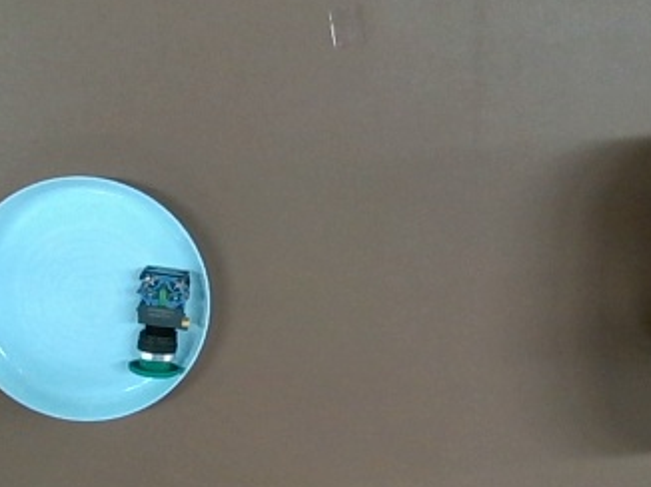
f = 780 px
[INFO] viewer distance to the surface at [18, 38]: 21.4 inches.
[INFO] range to the surface at [220, 406]: 23.6 inches.
[INFO] range to the surface at [578, 312]: 24.1 inches.
[INFO] sensor-to-surface at [128, 452] distance: 23.6 inches.
[INFO] distance from camera to the surface at [84, 280]: 22.6 inches.
[INFO] range to the surface at [58, 388]: 22.9 inches.
